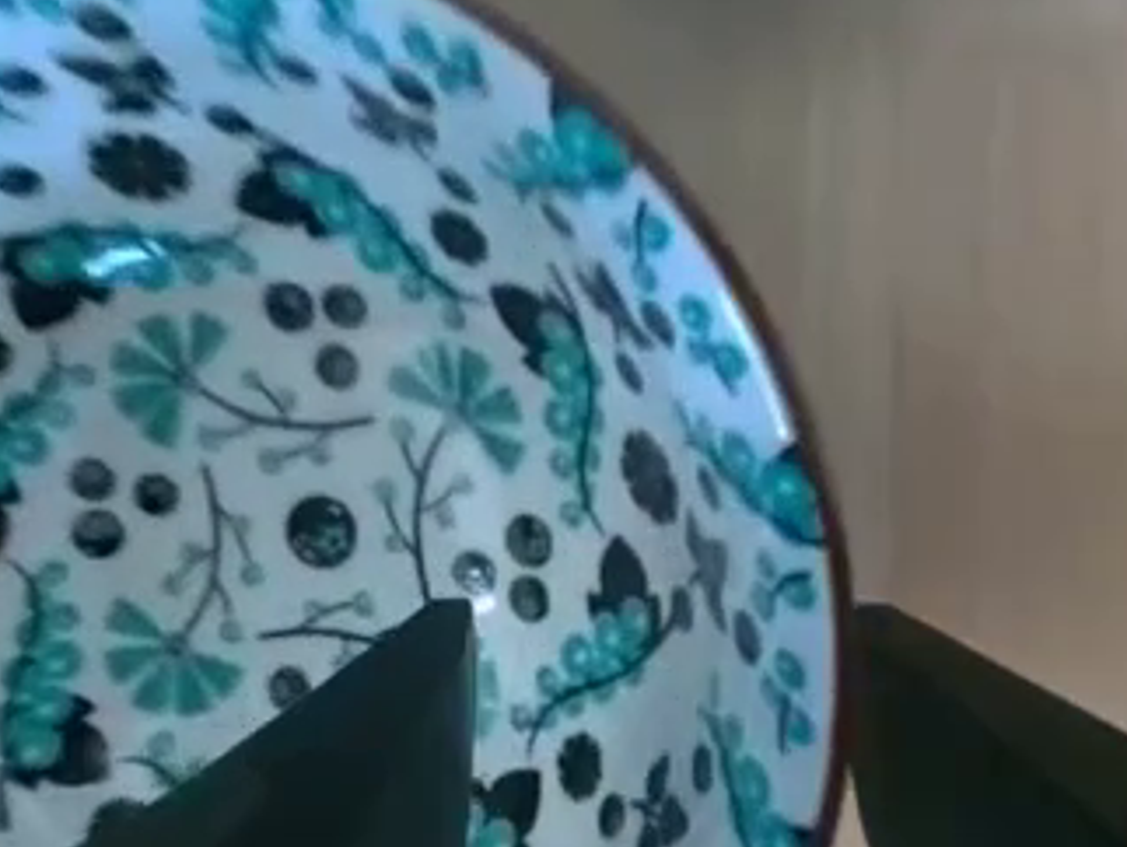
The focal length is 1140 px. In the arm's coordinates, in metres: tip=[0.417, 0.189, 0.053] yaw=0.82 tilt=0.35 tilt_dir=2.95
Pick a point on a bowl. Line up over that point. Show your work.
Bowl: pixel (131, 320)
Spot straight below the gripper: (696, 611)
Offset right in the picture ~ -0.070 m
Offset up in the picture ~ 0.036 m
Picture right, in the arm's axes = (cos(yaw), sin(yaw)) = (cos(0.82), sin(0.82)) = (0.682, 0.731)
Picture up, in the arm's axes = (-sin(yaw), cos(yaw)) = (-0.731, 0.682)
Move = offset right * picture right + offset up * picture up = -0.070 * (0.682, 0.731) + 0.036 * (-0.731, 0.682) = (-0.074, -0.027) m
New position = tip + move = (0.417, 0.189) + (-0.074, -0.027) = (0.343, 0.162) m
Distance to move = sqrt((-0.074)**2 + (-0.027)**2) = 0.079 m
Already lined up (within 0.02 m)? 0.079 >= 0.02, so no
